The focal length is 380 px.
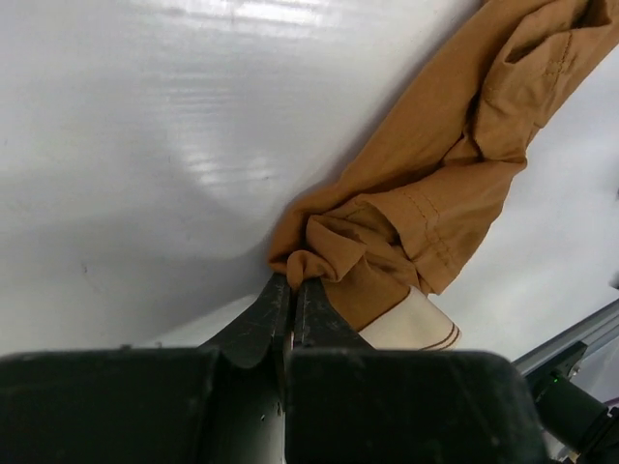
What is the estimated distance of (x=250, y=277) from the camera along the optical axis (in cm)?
14.4

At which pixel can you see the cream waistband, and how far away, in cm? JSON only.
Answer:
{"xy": [411, 328], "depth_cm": 15.5}

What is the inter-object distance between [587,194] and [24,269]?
1.135 feet

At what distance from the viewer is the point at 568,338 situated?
438mm

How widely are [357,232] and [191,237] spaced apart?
0.201 feet

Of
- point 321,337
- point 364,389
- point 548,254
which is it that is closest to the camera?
point 364,389

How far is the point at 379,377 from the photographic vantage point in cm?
3.3

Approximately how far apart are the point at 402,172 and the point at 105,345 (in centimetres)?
12.6

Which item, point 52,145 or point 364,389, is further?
point 52,145

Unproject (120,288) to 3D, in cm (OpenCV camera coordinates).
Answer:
(-6.0, 1.6, 11.8)

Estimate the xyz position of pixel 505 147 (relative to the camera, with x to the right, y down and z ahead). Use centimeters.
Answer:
(8.4, -3.9, 16.3)

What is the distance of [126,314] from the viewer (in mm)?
123

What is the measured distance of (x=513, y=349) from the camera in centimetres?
35.1

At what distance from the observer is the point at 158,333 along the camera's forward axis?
133 mm

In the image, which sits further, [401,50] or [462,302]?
[462,302]

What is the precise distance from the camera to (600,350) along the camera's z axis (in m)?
0.559

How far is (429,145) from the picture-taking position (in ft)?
0.504

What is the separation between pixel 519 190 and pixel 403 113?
5.02 inches

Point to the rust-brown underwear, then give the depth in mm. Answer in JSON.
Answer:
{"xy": [435, 184], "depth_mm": 153}
